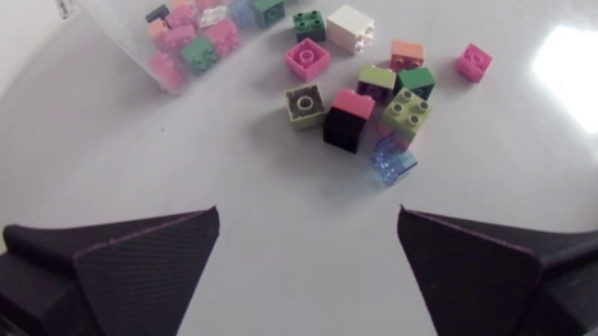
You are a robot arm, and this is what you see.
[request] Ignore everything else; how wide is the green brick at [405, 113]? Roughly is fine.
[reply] My estimate is 3 cm.
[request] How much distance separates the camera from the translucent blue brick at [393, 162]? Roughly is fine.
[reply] Approximately 21 cm.
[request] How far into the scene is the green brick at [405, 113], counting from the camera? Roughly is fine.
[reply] Looks like 22 cm.
